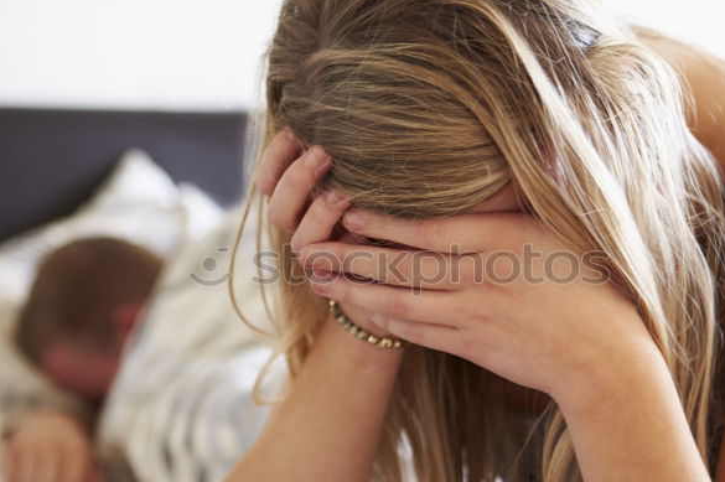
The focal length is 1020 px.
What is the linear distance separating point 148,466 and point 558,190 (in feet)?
2.86

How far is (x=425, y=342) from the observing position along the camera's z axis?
711mm

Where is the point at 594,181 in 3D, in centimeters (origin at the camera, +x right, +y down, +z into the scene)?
(14, -4, 63)

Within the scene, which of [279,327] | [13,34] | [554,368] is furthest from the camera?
[13,34]

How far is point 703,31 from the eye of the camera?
7.99 ft

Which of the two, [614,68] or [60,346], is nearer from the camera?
[614,68]

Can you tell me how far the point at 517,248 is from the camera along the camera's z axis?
66cm

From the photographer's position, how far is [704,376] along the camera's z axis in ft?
2.36

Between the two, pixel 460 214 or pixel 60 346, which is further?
pixel 60 346

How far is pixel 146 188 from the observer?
6.02ft

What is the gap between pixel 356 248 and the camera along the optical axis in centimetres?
70

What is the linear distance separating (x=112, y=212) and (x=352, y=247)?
1139 mm

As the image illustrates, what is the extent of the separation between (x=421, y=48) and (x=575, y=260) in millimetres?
169

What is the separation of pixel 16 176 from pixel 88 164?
13 cm

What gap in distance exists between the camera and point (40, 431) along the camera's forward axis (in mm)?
1442

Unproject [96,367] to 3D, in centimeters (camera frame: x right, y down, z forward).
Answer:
(-40, 19, 154)

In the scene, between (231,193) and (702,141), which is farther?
(231,193)

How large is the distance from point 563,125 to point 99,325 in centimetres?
108

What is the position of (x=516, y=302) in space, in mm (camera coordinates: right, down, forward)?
(101, 41, 670)

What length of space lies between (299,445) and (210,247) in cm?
80

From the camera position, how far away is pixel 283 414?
2.78 feet

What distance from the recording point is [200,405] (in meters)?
1.31

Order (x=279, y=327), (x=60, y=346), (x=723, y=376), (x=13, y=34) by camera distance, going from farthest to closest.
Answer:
1. (x=13, y=34)
2. (x=60, y=346)
3. (x=279, y=327)
4. (x=723, y=376)
